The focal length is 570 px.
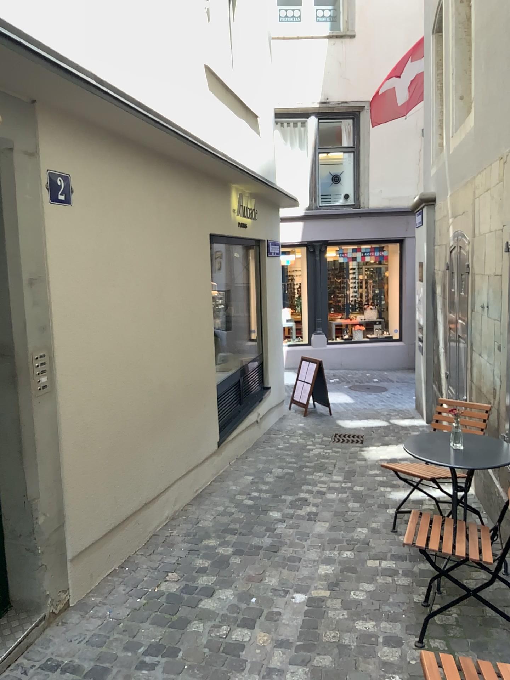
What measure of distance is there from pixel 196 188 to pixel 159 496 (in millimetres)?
2467

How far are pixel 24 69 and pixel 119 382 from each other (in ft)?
5.72

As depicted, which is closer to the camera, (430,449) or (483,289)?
(430,449)

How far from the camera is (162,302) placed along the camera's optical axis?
12.9ft

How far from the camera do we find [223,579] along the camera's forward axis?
319cm

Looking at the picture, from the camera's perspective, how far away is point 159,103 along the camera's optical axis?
155 inches

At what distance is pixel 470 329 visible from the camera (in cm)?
488

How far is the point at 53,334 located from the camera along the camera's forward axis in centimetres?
264

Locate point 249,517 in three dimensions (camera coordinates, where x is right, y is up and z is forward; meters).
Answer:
(-0.05, -1.31, 4.14)

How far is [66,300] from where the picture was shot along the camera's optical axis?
2.79m

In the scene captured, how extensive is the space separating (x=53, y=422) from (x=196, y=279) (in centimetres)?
222

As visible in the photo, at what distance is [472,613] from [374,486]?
2.07 m

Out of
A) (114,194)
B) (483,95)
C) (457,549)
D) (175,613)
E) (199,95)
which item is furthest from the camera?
(199,95)

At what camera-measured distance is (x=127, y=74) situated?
349cm

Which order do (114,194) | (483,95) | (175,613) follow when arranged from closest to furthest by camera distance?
(175,613) < (114,194) < (483,95)

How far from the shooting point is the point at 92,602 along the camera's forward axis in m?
2.89

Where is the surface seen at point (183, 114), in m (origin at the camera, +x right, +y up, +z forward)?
(-0.56, 1.73, 4.39)

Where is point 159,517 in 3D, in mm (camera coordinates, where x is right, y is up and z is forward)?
(-666, -1241, 3924)

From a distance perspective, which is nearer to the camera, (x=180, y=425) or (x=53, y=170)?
(x=53, y=170)

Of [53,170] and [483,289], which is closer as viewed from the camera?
[53,170]

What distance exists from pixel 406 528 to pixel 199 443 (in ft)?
7.67

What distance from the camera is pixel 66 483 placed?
2764mm

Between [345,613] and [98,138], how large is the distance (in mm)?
2791
